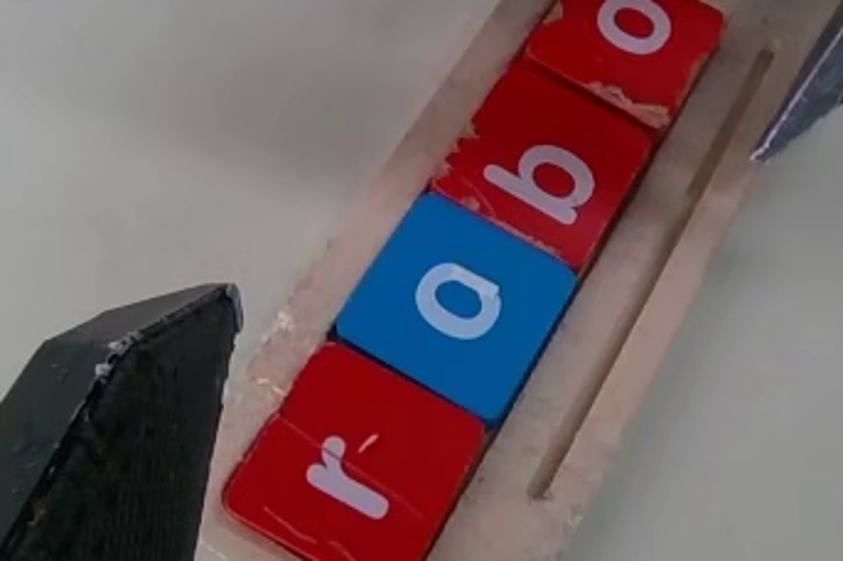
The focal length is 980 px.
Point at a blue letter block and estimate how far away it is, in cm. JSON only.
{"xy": [460, 306], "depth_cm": 16.6}
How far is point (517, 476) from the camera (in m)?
0.159
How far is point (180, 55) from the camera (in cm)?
18.7
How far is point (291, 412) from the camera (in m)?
0.155
